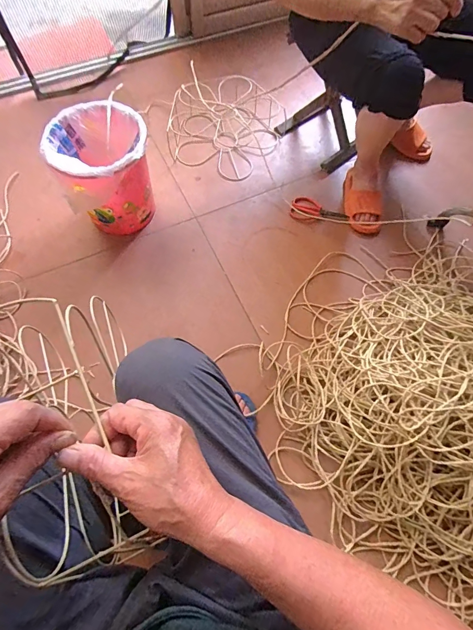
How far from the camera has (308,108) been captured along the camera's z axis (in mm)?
1132

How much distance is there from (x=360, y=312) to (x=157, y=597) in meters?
0.722

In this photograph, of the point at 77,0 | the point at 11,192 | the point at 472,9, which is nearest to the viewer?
the point at 472,9

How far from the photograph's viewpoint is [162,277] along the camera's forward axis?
1005mm

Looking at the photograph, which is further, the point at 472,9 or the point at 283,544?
the point at 472,9

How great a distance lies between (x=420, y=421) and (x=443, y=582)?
322 millimetres

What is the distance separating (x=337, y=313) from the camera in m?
0.954

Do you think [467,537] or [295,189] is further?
[295,189]

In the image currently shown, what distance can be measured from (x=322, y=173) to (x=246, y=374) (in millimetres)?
696

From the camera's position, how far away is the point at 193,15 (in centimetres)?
129.6

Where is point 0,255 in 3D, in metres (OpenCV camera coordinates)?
(-0.651, -0.165, 0.988)

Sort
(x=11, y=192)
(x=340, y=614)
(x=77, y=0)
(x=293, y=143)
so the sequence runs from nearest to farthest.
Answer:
(x=340, y=614) < (x=11, y=192) < (x=293, y=143) < (x=77, y=0)

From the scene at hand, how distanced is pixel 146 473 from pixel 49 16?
6.386 ft

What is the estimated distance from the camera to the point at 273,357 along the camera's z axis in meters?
0.892

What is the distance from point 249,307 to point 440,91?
2.578ft

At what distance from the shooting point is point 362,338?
86.6cm

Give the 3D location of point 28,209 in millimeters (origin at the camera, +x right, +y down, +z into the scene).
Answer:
(-606, -307, 1042)

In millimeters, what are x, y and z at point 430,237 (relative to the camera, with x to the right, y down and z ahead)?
(559, -223, 1032)

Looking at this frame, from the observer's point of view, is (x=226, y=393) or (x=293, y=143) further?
(x=293, y=143)

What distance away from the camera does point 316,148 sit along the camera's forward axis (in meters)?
1.184

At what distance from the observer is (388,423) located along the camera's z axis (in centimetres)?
75.0

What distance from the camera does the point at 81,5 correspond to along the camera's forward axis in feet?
5.348

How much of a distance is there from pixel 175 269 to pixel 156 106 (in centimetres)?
64.9
